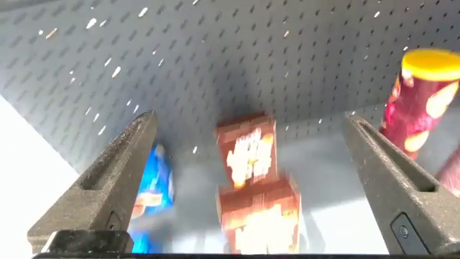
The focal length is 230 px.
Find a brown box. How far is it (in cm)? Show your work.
Position in the image: (246, 134)
Edges: (222, 158), (276, 142)
Span in the image = sqrt((276 - 222)**2 + (158 - 142)**2) = 56 px
True span ~ 10.6 cm
Distance from the camera = focal length * true span / span in the image = 230 * 10.6 / 56 = 43.5 cm
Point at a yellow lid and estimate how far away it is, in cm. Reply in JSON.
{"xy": [432, 64], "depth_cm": 33.6}
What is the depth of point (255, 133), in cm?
42.0
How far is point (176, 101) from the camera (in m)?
0.44
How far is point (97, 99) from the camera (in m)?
0.41
